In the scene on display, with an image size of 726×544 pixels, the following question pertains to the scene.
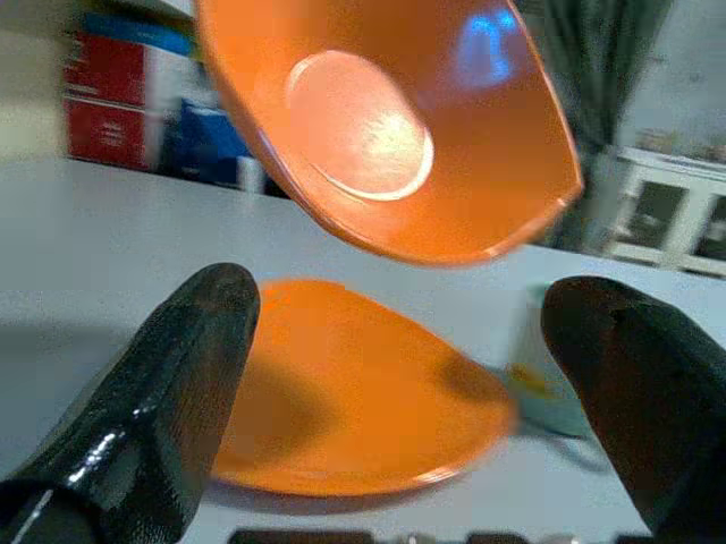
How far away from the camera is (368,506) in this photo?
0.208m

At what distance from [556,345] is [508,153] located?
16.0 cm

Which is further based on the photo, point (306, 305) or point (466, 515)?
point (306, 305)

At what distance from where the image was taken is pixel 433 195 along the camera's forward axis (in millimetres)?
224

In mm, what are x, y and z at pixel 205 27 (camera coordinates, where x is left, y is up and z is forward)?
(45, 68, 130)

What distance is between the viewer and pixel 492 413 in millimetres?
276

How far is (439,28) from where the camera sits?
0.788 ft

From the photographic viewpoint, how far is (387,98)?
0.240m

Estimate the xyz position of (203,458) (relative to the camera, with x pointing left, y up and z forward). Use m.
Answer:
(0.025, -0.030, 0.073)

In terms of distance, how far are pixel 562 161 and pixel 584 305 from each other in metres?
0.159

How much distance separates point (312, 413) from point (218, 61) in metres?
0.187

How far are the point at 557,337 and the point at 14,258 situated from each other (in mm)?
436

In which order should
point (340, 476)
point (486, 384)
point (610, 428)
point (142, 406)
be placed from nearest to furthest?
point (142, 406)
point (610, 428)
point (340, 476)
point (486, 384)

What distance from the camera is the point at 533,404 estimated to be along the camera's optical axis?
29.8 centimetres

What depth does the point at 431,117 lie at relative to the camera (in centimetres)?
24.8

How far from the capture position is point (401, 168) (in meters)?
0.228

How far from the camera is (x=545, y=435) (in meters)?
0.286

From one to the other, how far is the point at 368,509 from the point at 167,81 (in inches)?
32.88

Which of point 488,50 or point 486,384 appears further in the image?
point 486,384

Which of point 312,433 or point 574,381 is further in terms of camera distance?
point 312,433

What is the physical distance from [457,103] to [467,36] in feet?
0.110

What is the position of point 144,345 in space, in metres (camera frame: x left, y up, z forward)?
(0.031, -0.011, 0.065)

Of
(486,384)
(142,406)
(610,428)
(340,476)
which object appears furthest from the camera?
(486,384)
